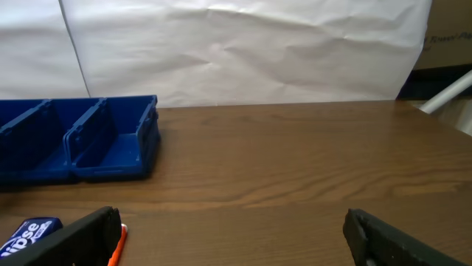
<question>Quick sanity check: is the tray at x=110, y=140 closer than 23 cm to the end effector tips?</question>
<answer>No.</answer>
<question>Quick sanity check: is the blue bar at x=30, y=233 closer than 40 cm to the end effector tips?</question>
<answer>Yes.</answer>
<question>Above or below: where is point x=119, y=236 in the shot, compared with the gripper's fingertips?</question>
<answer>Below.</answer>
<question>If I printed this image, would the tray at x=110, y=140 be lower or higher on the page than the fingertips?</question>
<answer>Higher.</answer>
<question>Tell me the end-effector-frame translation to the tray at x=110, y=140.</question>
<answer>Left: 23.9 cm; down: 15.0 cm; forward: 31.6 cm.</answer>
